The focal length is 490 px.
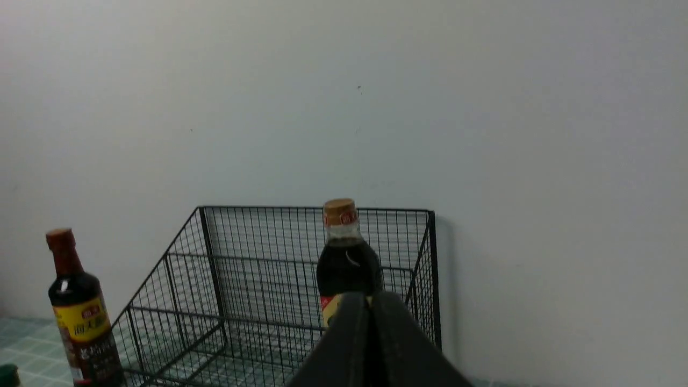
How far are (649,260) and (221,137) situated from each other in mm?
540

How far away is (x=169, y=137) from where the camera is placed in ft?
2.31

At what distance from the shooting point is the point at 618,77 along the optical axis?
0.48m

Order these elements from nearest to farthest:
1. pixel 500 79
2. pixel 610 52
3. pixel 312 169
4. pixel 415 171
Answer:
pixel 610 52 → pixel 500 79 → pixel 415 171 → pixel 312 169

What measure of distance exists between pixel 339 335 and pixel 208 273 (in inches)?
27.91

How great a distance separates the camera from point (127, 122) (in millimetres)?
725

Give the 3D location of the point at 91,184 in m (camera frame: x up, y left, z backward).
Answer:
(0.029, 0.423, -0.788)

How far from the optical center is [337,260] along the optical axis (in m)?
0.48

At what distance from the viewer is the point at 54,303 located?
0.51 metres

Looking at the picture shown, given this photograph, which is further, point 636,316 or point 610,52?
point 636,316

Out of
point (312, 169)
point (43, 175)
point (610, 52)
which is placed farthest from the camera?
point (43, 175)

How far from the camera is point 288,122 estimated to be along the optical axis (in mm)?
628

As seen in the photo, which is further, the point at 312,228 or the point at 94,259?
the point at 94,259

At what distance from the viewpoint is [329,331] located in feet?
0.31

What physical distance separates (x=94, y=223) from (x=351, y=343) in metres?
0.84

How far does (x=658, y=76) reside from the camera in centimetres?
46.8

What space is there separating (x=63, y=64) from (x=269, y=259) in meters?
0.43

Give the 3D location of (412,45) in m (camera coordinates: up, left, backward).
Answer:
(0.174, -0.065, -0.542)

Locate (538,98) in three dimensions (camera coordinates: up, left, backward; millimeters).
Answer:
(109, -192, -511)

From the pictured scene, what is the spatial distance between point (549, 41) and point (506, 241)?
0.731ft

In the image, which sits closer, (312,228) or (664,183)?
(664,183)

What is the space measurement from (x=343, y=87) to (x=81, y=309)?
0.38 meters

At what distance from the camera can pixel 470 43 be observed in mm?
520
